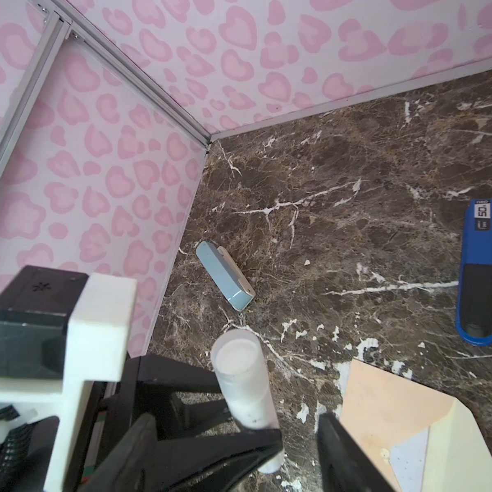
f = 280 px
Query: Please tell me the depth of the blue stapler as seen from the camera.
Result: I'd estimate 279 millimetres.
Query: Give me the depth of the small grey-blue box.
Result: Maybe 506 millimetres.
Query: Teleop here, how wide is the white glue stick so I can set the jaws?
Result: Looks like 24 millimetres.
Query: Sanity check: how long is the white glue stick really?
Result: It's about 51 millimetres long.
